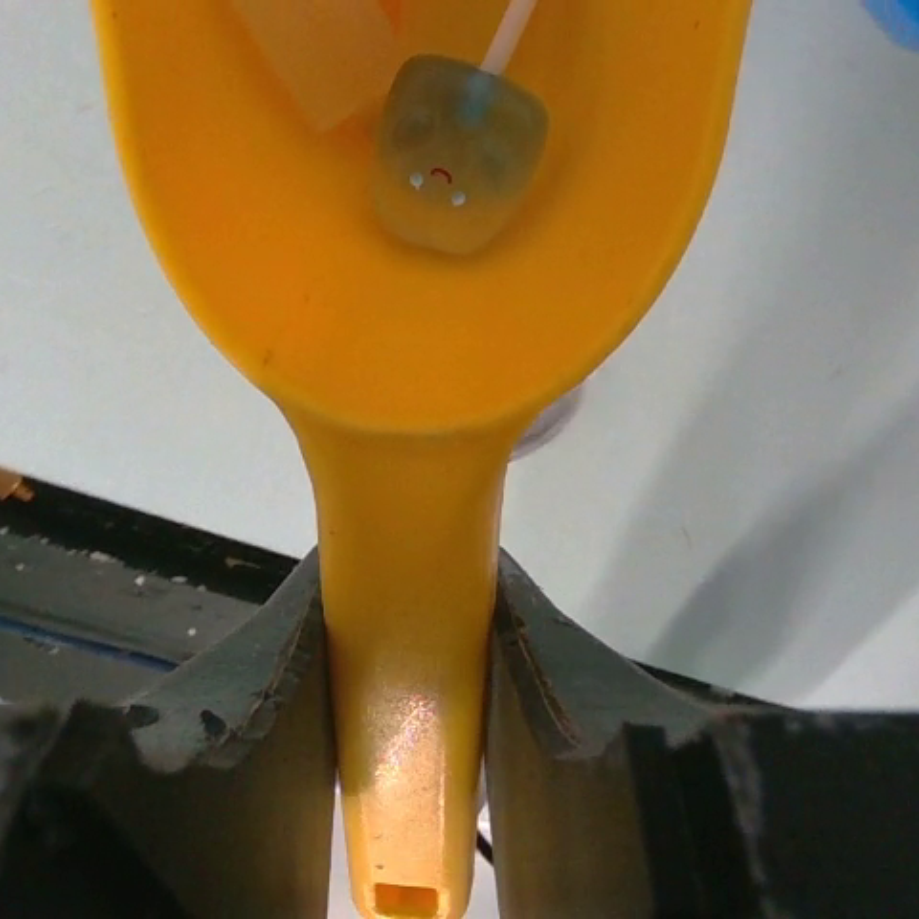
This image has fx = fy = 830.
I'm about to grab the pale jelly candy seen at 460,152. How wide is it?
1.7 centimetres.

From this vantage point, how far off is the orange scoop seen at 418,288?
9.7 centimetres.

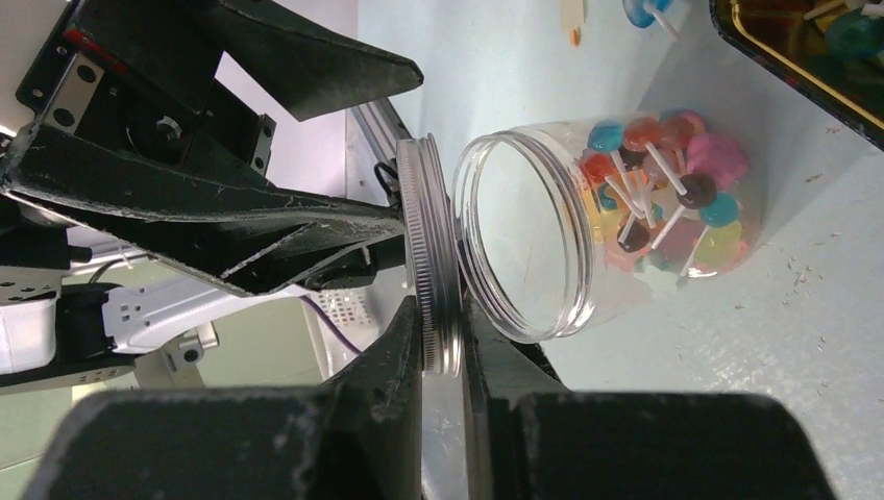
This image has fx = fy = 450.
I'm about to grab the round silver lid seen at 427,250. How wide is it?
1.2 centimetres.

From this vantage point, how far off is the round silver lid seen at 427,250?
12.1 centimetres.

